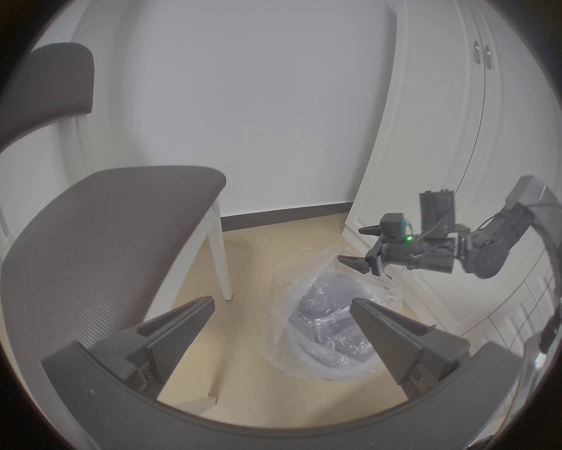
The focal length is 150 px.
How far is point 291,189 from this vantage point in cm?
79.6

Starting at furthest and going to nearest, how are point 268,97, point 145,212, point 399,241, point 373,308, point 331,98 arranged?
point 331,98
point 268,97
point 399,241
point 145,212
point 373,308

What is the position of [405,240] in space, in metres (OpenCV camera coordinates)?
(0.226, 0.028, 0.225)

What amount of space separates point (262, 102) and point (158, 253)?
2.074ft

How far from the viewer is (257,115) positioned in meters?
0.510

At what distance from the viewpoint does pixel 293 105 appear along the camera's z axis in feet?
1.755

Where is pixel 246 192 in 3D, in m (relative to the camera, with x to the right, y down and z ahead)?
(-0.160, -0.157, 0.697)

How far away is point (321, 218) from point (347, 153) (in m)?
0.449

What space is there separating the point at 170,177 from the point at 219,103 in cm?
44.1

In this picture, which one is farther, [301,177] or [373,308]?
[301,177]

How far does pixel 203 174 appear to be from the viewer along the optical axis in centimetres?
22.1

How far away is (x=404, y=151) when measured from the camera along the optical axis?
456 mm

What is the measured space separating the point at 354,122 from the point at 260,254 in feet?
2.819

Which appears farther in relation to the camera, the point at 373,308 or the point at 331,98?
the point at 331,98

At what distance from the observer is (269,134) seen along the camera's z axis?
0.577 metres

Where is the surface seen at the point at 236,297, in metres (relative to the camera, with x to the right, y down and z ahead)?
(-0.156, 0.258, 0.497)

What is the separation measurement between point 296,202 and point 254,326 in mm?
656

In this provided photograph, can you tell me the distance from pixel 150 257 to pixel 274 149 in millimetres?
651

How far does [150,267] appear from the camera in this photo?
0.082m

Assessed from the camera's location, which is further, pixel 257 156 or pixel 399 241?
pixel 257 156

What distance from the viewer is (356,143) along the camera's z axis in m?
0.773

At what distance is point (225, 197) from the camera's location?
0.666 m

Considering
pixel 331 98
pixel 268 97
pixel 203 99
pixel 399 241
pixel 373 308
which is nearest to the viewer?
pixel 373 308
